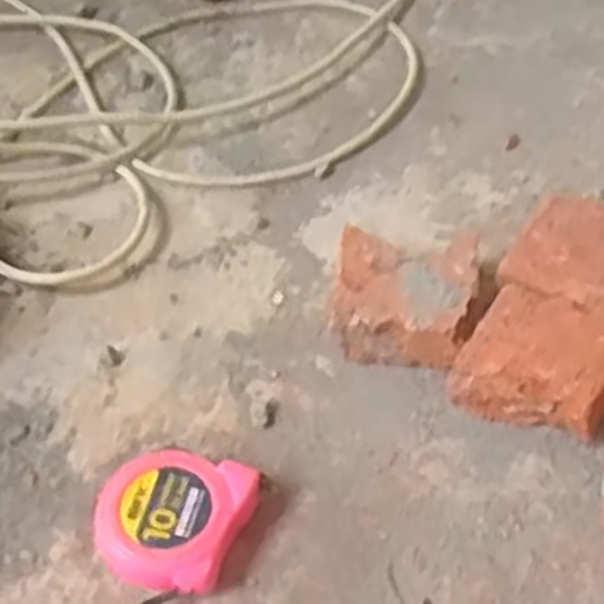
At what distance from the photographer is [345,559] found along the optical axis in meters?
0.614

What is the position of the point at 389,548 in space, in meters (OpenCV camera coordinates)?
(0.056, 0.159, 0.617)

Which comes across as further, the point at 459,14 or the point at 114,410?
the point at 459,14

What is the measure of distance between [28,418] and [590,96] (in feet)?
1.850

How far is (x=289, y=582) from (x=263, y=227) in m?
0.311

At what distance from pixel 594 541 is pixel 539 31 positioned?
533mm

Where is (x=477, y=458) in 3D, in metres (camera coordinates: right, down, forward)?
(0.121, 0.108, 0.655)

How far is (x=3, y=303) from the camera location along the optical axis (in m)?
0.773

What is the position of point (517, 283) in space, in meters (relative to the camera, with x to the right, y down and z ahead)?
(0.155, -0.013, 0.689)

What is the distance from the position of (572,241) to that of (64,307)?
0.385 metres

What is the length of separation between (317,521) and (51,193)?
0.379 m

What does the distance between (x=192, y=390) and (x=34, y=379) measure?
0.366 feet

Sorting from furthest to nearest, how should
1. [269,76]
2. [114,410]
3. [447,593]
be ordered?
[269,76] → [114,410] → [447,593]

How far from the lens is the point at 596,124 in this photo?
867 mm

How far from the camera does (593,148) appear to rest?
0.851 m

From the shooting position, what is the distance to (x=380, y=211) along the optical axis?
0.813m

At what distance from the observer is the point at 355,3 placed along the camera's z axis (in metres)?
0.981

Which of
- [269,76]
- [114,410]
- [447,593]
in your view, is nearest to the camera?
[447,593]

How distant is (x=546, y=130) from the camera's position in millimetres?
863

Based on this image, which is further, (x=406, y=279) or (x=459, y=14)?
(x=459, y=14)

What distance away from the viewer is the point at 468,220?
0.801 m

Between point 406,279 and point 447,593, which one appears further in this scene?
point 406,279

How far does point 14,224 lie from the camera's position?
830mm
